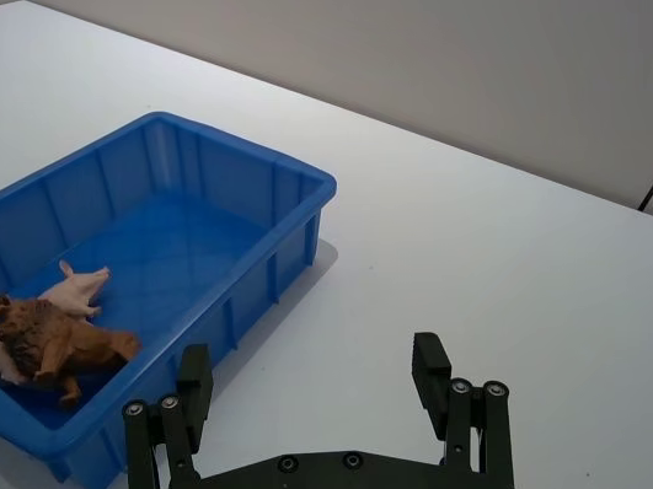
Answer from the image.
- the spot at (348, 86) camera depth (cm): 57.0
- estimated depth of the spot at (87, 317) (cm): 30.7
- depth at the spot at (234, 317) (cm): 28.8
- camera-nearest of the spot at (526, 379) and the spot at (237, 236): spot at (526, 379)
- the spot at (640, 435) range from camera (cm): 29.7
